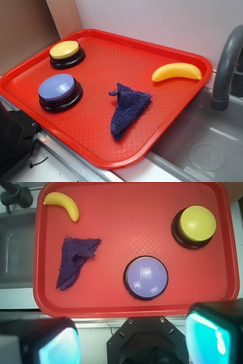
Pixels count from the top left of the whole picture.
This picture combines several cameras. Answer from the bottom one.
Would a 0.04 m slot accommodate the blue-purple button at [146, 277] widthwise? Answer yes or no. no
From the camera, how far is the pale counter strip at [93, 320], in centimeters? 28.8 cm
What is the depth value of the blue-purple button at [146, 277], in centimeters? 26.3 cm
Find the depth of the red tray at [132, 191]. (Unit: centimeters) 31.0 cm
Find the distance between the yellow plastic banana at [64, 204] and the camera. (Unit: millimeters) 289 mm
